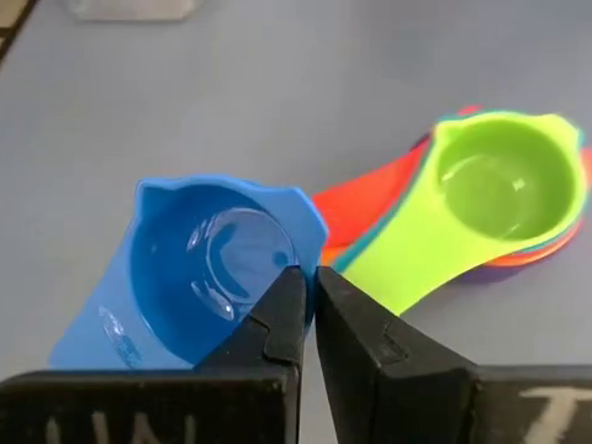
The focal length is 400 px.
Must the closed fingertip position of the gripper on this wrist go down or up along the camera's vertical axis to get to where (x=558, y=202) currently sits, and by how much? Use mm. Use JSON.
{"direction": "up", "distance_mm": 28}

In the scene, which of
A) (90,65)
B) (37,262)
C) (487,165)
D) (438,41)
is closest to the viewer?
(487,165)

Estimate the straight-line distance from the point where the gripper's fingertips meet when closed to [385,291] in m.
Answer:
0.07

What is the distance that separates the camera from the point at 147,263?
124mm

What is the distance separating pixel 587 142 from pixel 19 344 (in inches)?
15.10

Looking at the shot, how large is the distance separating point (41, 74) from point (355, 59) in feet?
0.93

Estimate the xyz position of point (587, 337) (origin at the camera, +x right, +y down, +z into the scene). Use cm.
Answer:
(15.0, 5.9, 21.2)

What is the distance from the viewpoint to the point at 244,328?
2.81 inches

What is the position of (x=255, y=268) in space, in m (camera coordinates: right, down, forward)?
(-0.013, 0.015, 0.127)

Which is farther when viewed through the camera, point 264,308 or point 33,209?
point 33,209

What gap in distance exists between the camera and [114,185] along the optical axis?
295 millimetres

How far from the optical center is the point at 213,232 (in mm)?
131

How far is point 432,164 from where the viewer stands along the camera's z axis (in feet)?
0.62

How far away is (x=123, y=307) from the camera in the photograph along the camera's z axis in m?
0.12

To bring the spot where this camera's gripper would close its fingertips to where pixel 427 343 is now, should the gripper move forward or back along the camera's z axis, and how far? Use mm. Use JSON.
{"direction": "back", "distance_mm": 41}

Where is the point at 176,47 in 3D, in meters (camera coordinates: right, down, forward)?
(-0.103, -0.151, 0.346)

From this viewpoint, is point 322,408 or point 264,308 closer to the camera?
point 264,308

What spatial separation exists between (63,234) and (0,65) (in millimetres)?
214

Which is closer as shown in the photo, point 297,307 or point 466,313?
point 297,307

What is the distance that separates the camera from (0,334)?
25.6 centimetres

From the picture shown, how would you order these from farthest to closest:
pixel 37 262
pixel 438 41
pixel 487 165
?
1. pixel 438 41
2. pixel 37 262
3. pixel 487 165

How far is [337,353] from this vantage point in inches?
3.23

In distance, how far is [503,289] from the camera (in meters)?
0.23

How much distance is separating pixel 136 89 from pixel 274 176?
0.15 metres

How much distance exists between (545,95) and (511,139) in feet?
0.36

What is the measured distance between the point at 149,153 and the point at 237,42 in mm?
122

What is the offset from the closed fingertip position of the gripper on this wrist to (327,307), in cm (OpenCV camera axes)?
(0.1, -0.1, -2.2)
